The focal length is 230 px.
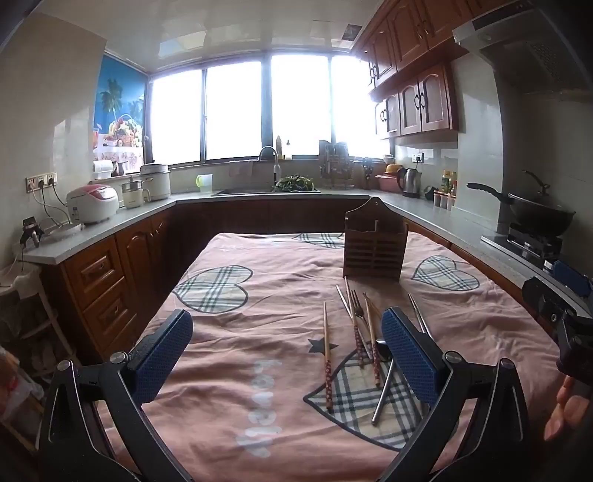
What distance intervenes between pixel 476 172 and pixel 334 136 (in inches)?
62.39

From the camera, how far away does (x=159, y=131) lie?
2068mm

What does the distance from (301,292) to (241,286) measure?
0.130m

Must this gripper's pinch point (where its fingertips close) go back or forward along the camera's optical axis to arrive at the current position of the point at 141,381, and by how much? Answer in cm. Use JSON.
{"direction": "back", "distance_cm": 7.2}

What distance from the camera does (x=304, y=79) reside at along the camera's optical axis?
1932mm

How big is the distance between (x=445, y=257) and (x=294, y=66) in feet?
7.655

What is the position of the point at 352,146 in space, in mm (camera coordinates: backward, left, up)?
(-2142, -693, 1001)

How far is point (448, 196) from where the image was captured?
3.549 ft

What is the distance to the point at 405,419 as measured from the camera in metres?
0.178

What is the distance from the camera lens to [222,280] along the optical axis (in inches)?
20.42

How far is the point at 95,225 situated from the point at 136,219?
26.1 centimetres

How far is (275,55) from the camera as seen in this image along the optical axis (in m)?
1.806

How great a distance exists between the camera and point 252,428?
0.188 m

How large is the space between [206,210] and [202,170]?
26.68 inches

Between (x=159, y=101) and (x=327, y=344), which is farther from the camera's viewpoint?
(x=159, y=101)

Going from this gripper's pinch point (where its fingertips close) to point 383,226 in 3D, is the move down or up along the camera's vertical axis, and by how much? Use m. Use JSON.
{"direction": "up", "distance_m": 0.076}

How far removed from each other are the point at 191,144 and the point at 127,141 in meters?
0.710

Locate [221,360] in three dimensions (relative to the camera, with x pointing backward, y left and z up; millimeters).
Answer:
(-286, 91, -166)

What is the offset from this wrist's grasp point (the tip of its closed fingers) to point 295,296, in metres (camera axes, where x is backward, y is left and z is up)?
(-0.324, -0.021, -0.071)

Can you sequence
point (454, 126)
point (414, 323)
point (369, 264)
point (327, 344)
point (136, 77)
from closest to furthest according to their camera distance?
point (327, 344)
point (414, 323)
point (369, 264)
point (454, 126)
point (136, 77)

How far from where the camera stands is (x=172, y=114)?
201.4 cm

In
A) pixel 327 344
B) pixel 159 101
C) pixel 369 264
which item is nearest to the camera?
pixel 327 344

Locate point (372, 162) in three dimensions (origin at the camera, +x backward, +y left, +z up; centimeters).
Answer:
(-198.5, -83.1, 77.2)

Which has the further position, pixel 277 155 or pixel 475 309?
pixel 277 155

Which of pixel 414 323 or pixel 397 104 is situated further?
pixel 397 104

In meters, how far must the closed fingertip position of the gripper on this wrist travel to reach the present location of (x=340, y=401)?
0.193

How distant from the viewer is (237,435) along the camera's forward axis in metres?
0.176
